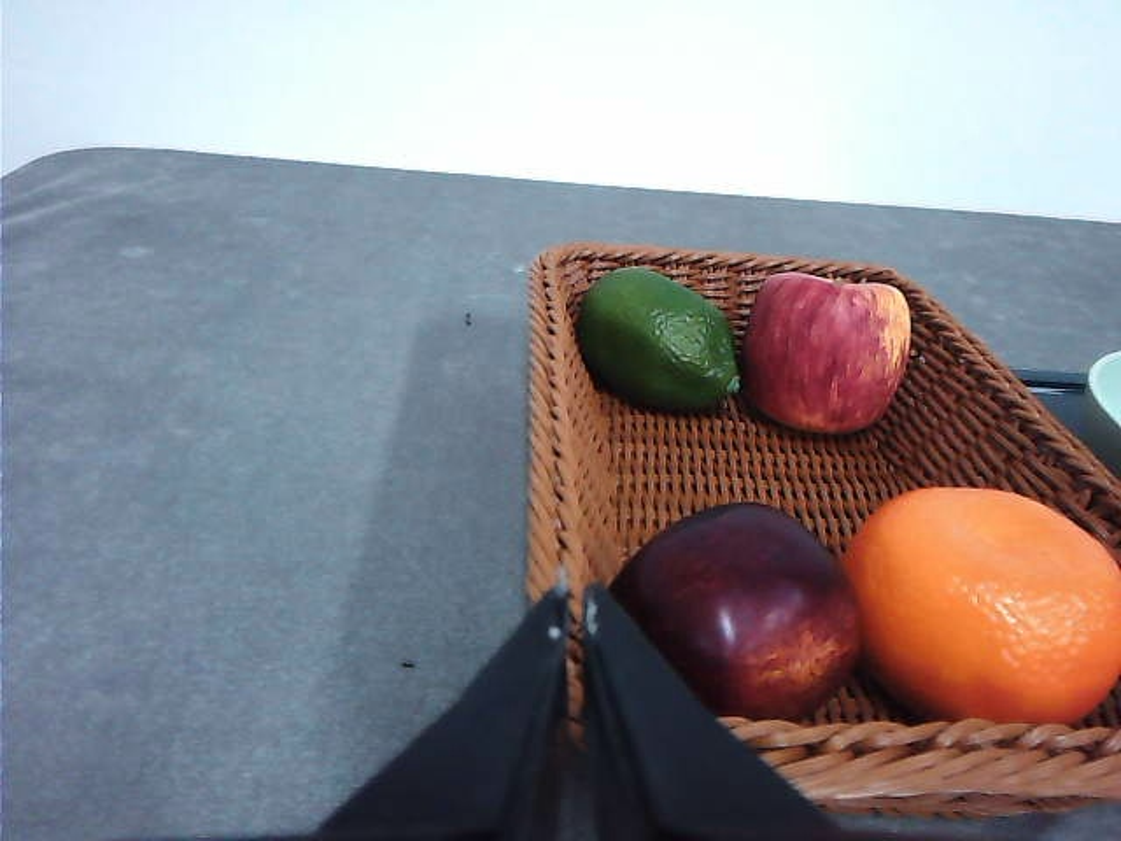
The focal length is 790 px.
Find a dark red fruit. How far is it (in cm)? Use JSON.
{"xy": [745, 607], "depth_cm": 19.9}
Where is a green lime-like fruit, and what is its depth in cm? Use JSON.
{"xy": [661, 339], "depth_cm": 34.6}
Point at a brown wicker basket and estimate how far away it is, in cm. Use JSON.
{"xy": [578, 456], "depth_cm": 25.8}
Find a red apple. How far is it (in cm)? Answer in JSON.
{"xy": [827, 351], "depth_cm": 33.2}
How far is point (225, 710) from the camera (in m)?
0.235
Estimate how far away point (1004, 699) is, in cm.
20.5
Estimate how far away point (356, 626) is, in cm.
26.6
